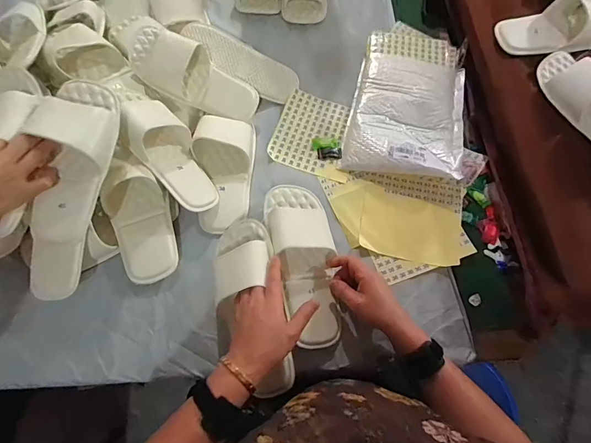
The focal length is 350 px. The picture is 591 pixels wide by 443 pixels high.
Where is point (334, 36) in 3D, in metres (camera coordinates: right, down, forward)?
(0.087, -0.407, 0.771)

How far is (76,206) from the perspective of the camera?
1.567 feet

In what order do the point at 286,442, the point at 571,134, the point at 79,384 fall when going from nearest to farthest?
the point at 286,442, the point at 79,384, the point at 571,134

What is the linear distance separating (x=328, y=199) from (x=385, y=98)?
23.8 cm

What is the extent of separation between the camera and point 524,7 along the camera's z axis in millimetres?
680

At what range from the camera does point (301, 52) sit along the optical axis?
2.474ft

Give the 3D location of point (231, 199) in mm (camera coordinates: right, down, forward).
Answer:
(-110, -39, 606)

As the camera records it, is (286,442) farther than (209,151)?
No

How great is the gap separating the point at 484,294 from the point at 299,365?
31.9cm

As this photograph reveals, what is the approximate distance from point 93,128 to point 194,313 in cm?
29.9

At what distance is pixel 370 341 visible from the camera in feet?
1.757

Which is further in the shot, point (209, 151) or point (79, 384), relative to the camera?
point (209, 151)

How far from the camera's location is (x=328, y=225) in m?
0.593

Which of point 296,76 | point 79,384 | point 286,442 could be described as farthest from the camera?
point 296,76

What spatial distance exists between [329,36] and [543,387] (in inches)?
49.14

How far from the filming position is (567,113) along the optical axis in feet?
1.910

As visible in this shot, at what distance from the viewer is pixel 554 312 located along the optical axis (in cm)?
50.1

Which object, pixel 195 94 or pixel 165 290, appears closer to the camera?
pixel 165 290

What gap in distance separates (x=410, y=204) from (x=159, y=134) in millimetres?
441

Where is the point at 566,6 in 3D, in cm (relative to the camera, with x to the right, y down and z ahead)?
(49.7, -39.5, 64.4)

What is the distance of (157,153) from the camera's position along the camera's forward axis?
21.86 inches

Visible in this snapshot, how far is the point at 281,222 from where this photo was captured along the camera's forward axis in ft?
1.819

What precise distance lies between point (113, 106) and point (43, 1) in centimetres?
42.6
